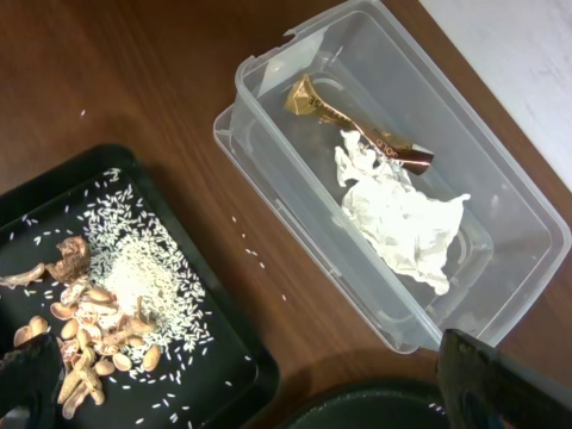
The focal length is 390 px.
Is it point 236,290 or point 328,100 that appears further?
point 328,100

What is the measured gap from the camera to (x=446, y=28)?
0.559 metres

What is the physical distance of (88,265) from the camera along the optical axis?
336 millimetres

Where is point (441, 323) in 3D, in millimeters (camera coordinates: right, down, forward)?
(167, 118, 431)

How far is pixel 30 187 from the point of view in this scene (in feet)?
1.033

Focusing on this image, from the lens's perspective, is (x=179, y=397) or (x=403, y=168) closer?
(x=179, y=397)

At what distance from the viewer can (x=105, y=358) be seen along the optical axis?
1.068ft

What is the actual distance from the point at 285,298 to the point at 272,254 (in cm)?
4.6

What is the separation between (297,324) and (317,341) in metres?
0.027

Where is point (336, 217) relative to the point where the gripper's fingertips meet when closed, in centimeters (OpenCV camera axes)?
(5.0, -3.2, 22.6)

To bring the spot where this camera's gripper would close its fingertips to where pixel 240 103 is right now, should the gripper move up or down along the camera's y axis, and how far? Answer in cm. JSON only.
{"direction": "up", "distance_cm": 13.2}

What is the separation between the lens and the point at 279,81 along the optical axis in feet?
1.368

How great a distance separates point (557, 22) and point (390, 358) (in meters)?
0.421

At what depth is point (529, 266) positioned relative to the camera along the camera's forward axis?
38.7cm

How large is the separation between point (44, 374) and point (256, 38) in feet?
1.483

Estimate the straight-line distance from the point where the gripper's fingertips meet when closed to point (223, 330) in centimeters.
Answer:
28.4

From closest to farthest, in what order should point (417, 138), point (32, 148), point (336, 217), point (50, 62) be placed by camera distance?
point (336, 217), point (32, 148), point (50, 62), point (417, 138)

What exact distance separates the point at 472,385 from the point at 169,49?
0.437 metres

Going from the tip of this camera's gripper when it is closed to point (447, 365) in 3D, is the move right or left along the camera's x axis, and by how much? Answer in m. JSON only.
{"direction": "right", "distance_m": 0.047}

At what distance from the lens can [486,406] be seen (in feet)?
0.267

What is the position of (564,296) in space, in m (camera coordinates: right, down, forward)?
(0.345, 0.102, 0.507)

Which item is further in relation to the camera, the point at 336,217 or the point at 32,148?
the point at 32,148

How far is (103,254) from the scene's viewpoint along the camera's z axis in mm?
345

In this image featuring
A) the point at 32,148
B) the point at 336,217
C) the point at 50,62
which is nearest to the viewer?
the point at 336,217

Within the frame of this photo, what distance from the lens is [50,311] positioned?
0.321 m

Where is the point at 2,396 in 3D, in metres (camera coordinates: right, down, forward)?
(-0.054, 0.035, 0.068)

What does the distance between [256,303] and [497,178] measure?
0.275 metres
